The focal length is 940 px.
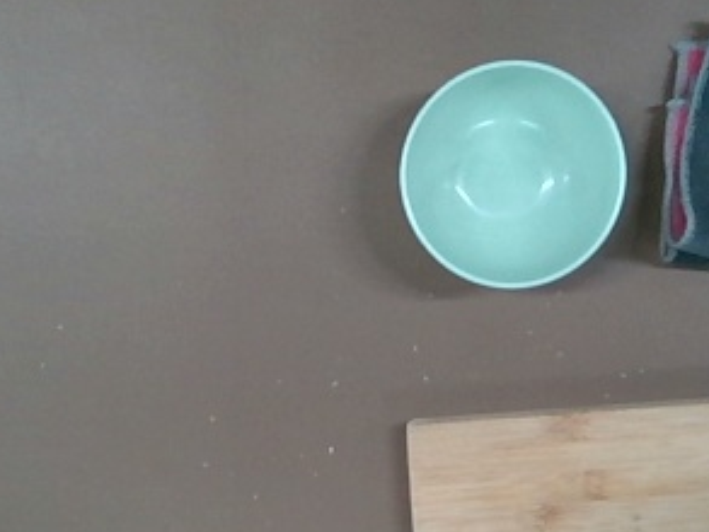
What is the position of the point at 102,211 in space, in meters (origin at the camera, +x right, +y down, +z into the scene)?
(-0.149, -0.032, 0.562)

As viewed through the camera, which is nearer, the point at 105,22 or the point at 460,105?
the point at 460,105

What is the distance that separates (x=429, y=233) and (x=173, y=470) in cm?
21.7

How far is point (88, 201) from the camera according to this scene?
22.13 inches

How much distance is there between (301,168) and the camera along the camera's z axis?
21.89 inches

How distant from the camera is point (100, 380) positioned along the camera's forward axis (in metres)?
0.569

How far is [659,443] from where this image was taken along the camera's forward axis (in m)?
0.544

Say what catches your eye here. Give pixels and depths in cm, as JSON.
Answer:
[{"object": "green bowl", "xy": [514, 175], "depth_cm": 53.7}]

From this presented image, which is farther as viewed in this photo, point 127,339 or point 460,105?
point 127,339

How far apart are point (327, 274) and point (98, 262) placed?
0.451ft

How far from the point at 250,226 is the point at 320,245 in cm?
4.3

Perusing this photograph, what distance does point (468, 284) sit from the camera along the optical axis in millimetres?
557

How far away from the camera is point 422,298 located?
1.833 feet

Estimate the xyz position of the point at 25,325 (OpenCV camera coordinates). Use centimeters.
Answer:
(-19.8, 3.6, 56.9)

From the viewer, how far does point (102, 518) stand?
0.576m

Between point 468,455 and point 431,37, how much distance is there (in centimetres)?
24.6

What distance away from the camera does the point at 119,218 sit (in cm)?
56.2
